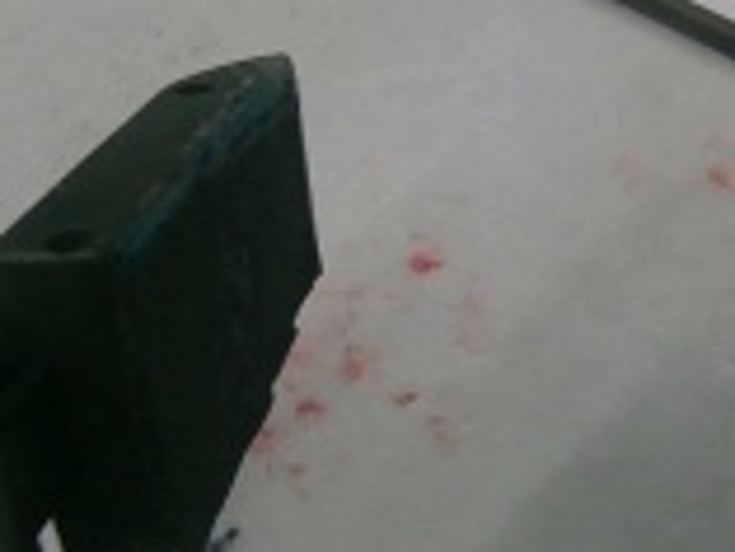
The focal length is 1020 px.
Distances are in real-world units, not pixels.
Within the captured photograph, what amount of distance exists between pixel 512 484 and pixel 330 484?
0.078 ft

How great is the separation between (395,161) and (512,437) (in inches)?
1.98

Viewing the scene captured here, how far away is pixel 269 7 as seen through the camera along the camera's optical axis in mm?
188

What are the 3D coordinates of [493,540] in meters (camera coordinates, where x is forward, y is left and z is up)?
(0.129, -0.016, -0.033)

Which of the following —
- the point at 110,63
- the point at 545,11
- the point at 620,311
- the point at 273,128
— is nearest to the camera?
the point at 273,128

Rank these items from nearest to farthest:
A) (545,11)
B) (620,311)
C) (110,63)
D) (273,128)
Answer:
(273,128) → (620,311) → (545,11) → (110,63)

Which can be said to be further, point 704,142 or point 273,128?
point 704,142

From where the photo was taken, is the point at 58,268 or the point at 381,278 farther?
the point at 381,278

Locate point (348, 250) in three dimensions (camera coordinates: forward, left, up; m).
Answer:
(0.157, 0.002, 0.004)

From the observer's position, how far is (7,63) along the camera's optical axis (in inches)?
7.76

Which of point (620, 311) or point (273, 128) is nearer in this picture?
point (273, 128)

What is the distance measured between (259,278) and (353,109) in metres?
0.077

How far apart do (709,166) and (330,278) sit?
59 millimetres

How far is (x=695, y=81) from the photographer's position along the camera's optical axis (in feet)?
0.507

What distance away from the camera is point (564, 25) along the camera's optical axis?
0.168m

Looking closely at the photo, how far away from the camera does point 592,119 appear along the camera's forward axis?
0.514 feet

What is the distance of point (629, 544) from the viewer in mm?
123

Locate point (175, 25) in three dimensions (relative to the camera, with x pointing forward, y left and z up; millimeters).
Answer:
(191, 33, 45)

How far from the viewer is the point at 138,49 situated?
7.51 inches

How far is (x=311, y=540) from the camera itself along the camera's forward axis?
13.6 cm

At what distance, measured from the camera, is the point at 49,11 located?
0.202 metres

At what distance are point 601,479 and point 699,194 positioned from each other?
45 mm

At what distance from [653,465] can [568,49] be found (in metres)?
0.073
